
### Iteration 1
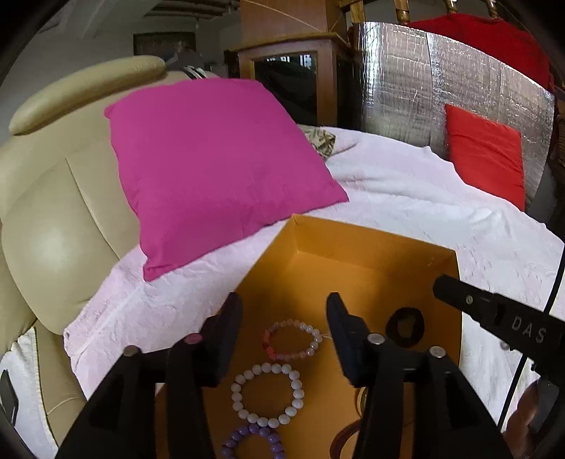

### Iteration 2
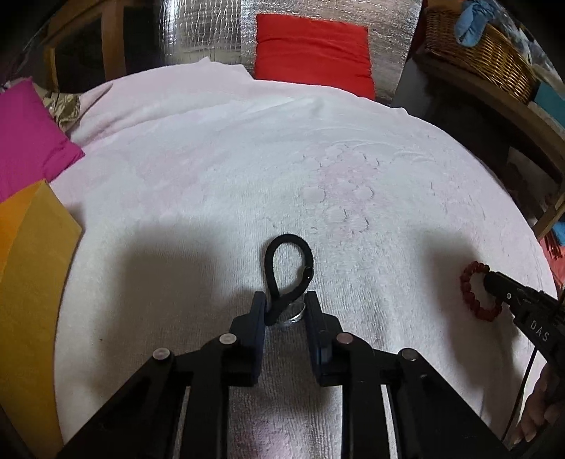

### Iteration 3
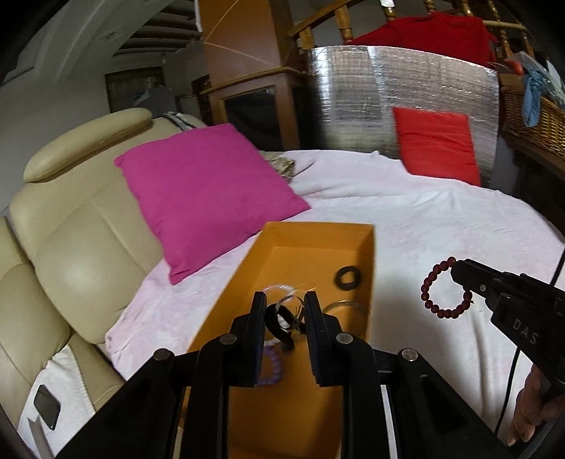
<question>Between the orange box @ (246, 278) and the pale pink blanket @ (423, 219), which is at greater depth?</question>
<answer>the pale pink blanket</answer>
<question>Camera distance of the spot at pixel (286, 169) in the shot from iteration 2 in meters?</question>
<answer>0.199m</answer>
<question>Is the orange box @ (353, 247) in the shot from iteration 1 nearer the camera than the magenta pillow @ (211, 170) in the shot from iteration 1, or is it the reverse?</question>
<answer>the orange box</answer>
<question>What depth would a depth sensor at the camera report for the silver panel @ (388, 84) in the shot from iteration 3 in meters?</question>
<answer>0.734m</answer>
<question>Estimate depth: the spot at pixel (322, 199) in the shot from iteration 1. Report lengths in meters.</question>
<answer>0.389m</answer>
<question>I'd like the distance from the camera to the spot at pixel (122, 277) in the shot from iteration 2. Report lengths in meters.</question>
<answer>0.121m</answer>
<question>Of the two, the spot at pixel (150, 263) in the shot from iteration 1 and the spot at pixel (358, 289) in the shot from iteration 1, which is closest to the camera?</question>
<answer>the spot at pixel (358, 289) in the shot from iteration 1</answer>
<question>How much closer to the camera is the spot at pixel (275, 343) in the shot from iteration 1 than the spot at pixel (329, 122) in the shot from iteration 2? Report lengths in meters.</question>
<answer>0.097m</answer>
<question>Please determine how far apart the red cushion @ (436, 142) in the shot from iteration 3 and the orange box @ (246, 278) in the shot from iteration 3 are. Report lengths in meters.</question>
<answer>0.946m</answer>
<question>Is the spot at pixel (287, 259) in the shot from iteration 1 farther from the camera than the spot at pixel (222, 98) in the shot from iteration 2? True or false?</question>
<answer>false</answer>
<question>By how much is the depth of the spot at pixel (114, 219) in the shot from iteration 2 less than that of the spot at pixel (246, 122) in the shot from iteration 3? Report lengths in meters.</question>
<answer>0.776m</answer>
